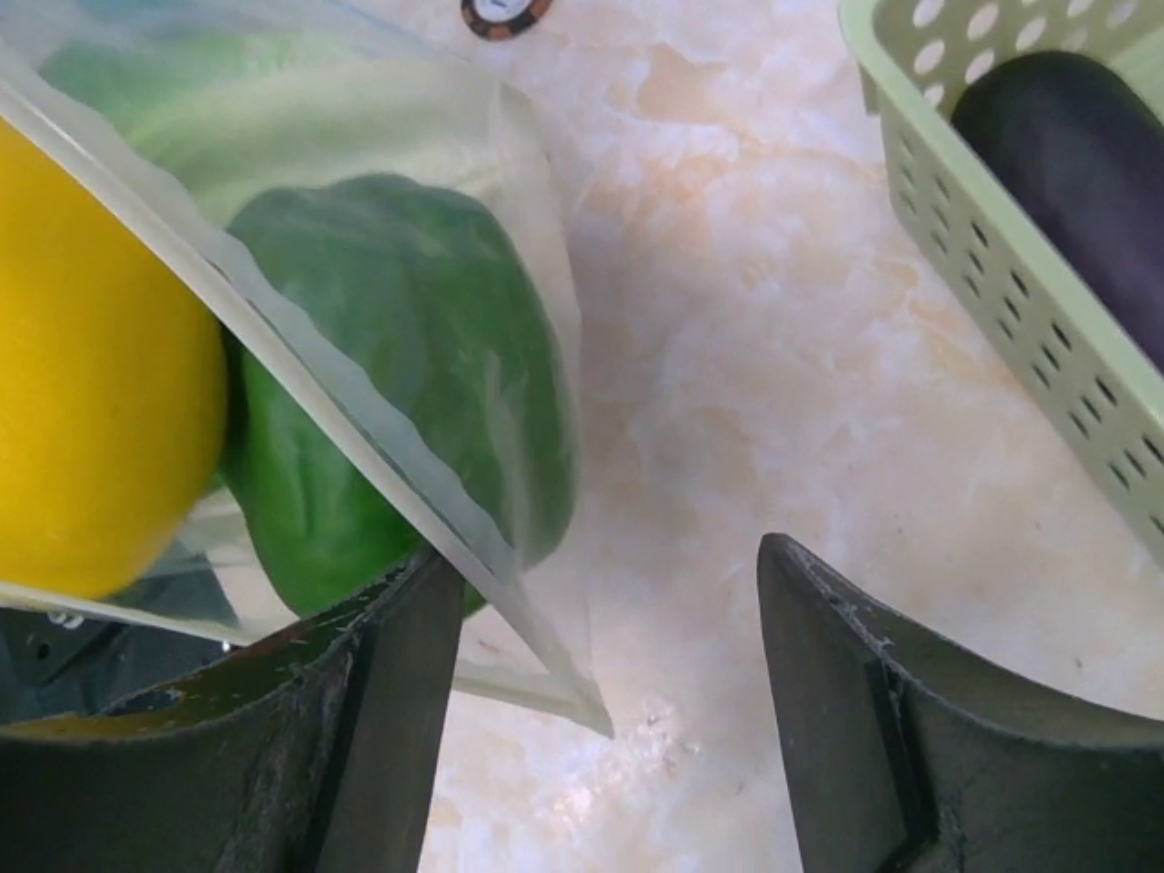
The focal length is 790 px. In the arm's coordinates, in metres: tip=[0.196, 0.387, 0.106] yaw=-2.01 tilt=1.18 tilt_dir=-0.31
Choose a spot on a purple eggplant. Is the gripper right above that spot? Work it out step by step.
Purple eggplant: at (1063, 131)
Spot straight below the gripper: (708, 596)
Error right in the image ≈ 0.099 m
Error up in the image ≈ 0.100 m
Image right, in the arm's axes = (cos(yaw), sin(yaw)) = (cos(-2.01), sin(-2.01)) = (-0.425, -0.905)
Image up, in the arm's axes = (-sin(yaw), cos(yaw)) = (0.905, -0.425)
Move = error right × image right + error up × image up = 0.099 × (-0.425, -0.905) + 0.100 × (0.905, -0.425) = (0.048, -0.132) m
New position = tip + move = (0.196, 0.387) + (0.048, -0.132) = (0.244, 0.255) m
Distance to move = √(0.048² + (-0.132)²) = 0.140 m
Lined up (within 0.02 m)? 0.140 ≥ 0.02, so no
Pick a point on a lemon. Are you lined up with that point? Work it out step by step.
Lemon: at (39, 341)
Spot straight below the gripper: (708, 596)
Error right in the image ≈ -0.067 m
Error up in the image ≈ 0.023 m
Image right, in the arm's axes = (cos(yaw), sin(yaw)) = (cos(-2.01), sin(-2.01)) = (-0.425, -0.905)
Image up, in the arm's axes = (-sin(yaw), cos(yaw)) = (0.905, -0.425)
Move = error right × image right + error up × image up = -0.067 × (-0.425, -0.905) + 0.023 × (0.905, -0.425) = (0.049, 0.051) m
New position = tip + move = (0.196, 0.387) + (0.049, 0.051) = (0.245, 0.438) m
Distance to move = √(0.049² + 0.051²) = 0.071 m
Lined up (within 0.02 m)? 0.071 ≥ 0.02, so no
